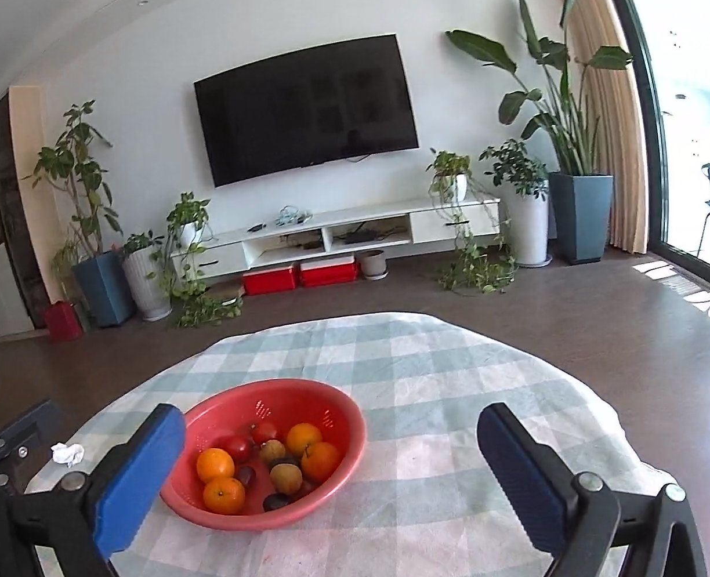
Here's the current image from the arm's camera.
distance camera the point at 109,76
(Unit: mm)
1921 millimeters
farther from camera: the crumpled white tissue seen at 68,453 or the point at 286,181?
the point at 286,181
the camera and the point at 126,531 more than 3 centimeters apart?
yes
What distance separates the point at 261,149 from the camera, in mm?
2121 millimeters
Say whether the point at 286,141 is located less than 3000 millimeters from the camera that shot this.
yes
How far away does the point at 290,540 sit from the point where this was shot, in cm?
23.2 centimeters
